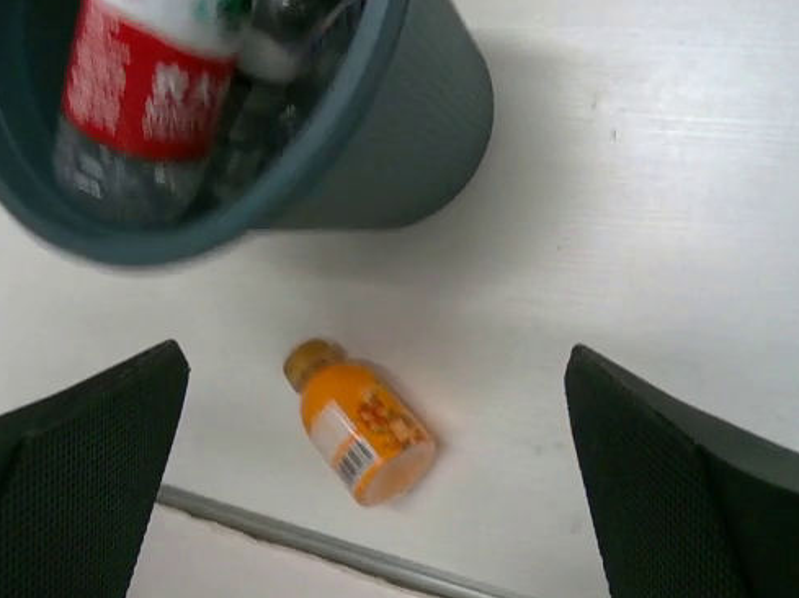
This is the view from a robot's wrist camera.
1. From the gripper's fingertips, what is the position of the red-white label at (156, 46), in inches? Axes: x right, y down, z forward.
[-3.4, -4.2, 3.5]
2. In inches, how far is the squat orange bottle from the fingertips along x, y and z, given camera axes x right, y down, z forward? Positive values mean it lies in that axis's positive direction from the fingertips.
[-0.5, 3.1, 9.9]
